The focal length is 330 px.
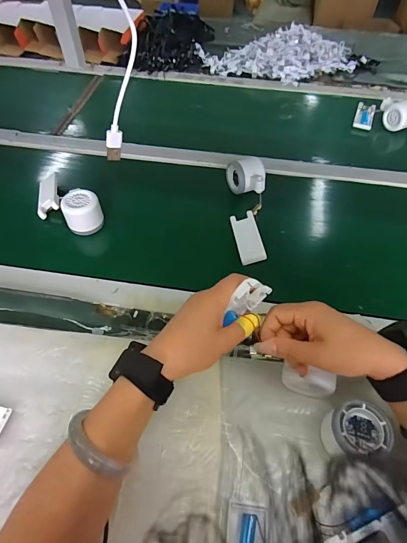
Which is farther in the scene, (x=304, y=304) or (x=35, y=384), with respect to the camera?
(x=35, y=384)

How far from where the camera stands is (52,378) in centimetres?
40.1

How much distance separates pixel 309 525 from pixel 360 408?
0.395 ft

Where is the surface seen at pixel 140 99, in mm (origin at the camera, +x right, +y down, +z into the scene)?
(-169, -462, 895)

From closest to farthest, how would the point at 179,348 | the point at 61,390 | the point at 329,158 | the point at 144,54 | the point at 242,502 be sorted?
the point at 179,348 → the point at 242,502 → the point at 61,390 → the point at 329,158 → the point at 144,54

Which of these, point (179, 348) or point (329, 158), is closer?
point (179, 348)

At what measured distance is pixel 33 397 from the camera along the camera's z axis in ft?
1.278

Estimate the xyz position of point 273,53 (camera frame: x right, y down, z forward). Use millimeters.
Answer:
(180, -562, 861)

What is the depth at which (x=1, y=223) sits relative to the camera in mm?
630

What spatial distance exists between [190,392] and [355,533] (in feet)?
0.654

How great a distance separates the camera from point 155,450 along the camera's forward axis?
0.356m

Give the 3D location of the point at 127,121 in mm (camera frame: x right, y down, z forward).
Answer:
(-210, -412, 918)

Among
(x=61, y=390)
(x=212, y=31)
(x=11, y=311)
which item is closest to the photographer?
(x=61, y=390)

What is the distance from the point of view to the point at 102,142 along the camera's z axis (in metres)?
0.711

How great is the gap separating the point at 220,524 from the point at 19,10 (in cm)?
143.6

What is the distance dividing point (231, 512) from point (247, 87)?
876 mm

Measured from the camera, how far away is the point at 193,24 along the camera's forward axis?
1035 millimetres

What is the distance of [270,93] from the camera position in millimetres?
831

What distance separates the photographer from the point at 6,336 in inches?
17.10

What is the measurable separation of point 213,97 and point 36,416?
802mm

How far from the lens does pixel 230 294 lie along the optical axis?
1.082 feet

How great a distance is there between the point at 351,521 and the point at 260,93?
2.815ft

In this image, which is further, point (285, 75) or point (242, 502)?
point (285, 75)
